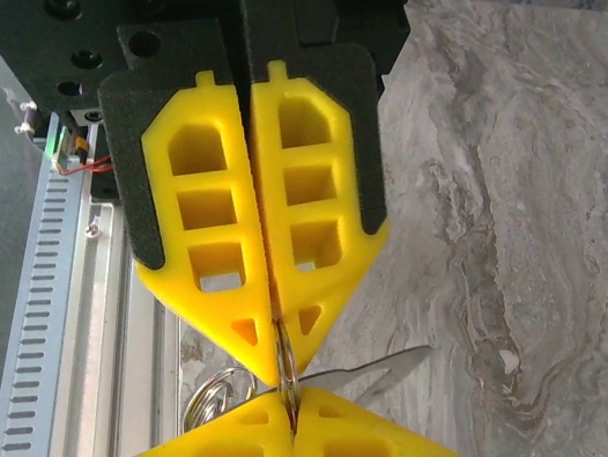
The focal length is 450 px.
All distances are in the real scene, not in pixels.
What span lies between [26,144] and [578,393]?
56.5cm

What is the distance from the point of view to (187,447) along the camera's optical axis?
2.69 inches

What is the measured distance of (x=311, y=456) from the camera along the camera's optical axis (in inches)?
2.59

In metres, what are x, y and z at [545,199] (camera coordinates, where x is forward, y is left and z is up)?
(0.514, -0.269, 0.032)

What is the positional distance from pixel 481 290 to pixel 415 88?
0.27 metres

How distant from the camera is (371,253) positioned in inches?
3.74

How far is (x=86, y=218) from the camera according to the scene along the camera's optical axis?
401mm

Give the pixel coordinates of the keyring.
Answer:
(286, 366)

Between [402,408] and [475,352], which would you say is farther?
[475,352]

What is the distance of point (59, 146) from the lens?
1.347 ft

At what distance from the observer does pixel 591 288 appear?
0.47 m

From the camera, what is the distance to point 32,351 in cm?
33.9

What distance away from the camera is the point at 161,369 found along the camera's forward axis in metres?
0.35

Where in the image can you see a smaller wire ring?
[206,398]

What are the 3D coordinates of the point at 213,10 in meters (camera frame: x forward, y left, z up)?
(0.097, 0.019, 0.046)

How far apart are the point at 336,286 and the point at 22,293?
35.9 cm

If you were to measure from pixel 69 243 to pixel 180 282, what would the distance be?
0.35m

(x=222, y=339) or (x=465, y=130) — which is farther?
(x=465, y=130)

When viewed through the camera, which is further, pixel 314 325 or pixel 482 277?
pixel 482 277
